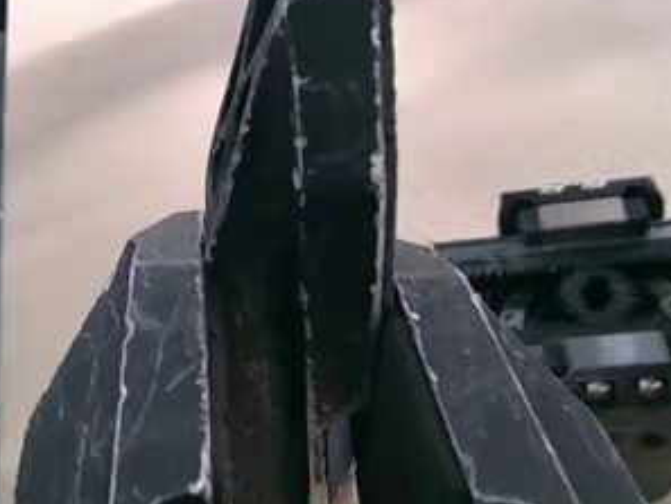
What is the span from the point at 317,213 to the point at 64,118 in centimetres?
34.0

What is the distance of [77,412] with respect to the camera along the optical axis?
6.3 cm

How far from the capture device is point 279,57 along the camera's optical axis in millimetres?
66

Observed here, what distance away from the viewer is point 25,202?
0.351 m

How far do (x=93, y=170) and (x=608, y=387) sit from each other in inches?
9.24

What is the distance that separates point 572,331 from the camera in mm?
195

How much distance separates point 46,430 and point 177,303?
0.014 metres

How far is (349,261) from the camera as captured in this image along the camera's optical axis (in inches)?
2.72

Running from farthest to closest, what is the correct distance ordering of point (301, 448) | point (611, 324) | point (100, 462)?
point (611, 324)
point (301, 448)
point (100, 462)

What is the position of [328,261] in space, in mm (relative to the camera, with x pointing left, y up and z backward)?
(0, -1, -69)

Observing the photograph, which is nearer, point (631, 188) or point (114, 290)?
point (114, 290)

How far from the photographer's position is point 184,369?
6.4 cm

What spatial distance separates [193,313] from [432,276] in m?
0.022

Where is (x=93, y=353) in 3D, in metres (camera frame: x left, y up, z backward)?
(0.018, -0.008, -0.067)

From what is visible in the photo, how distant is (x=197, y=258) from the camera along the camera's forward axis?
0.076 m

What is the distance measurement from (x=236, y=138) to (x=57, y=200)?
0.976 ft

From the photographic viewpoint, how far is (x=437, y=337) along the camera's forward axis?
0.237ft

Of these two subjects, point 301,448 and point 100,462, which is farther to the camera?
point 301,448

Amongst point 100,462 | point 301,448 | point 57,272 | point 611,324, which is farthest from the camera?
point 57,272

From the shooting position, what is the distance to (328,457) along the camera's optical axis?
0.080 metres

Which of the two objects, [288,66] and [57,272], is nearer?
[288,66]

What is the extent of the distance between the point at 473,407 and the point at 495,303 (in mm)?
149

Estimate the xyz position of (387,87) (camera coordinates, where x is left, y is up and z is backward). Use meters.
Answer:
(-0.004, 0.012, -0.067)
